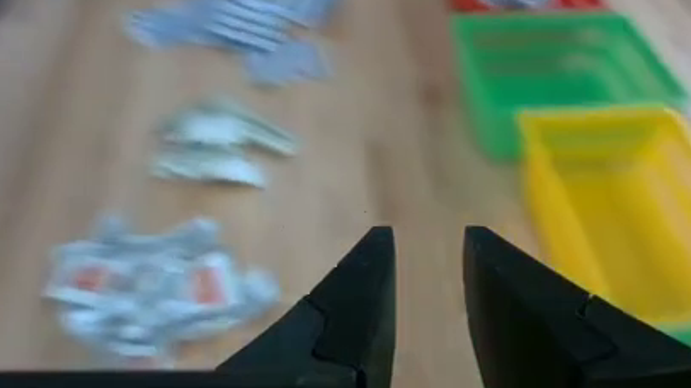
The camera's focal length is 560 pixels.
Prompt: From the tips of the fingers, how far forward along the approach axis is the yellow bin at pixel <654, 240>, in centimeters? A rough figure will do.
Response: 23 centimeters

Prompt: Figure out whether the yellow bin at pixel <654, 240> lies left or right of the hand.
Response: right

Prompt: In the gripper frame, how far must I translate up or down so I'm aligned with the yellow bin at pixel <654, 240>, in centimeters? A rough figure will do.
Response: down 13 centimeters

